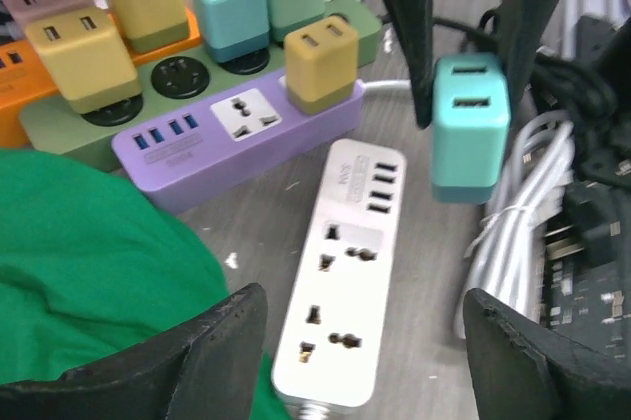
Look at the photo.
If the camera's view of one object were obstructed by the other after lining them up, which would be getting obstructed, the plug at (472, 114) or the white power strip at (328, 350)?
[A] the plug
[B] the white power strip
B
If this photo were flipped upside down, would the white power strip appear above the plug?
[A] yes
[B] no
A
Is the claim 'the plug is nearer the camera than the white power strip' false?
[A] no
[B] yes
A
If pixels are streamed from the bottom row upward, does the white power strip arrive before the plug?
[A] no
[B] yes
B
For someone behind the camera facing the same way, is the plug on their left-hand side?
[A] yes
[B] no
B
Would a gripper nudging the plug straight to the image's closest side edge push it right or left?
[A] left
[B] right
B
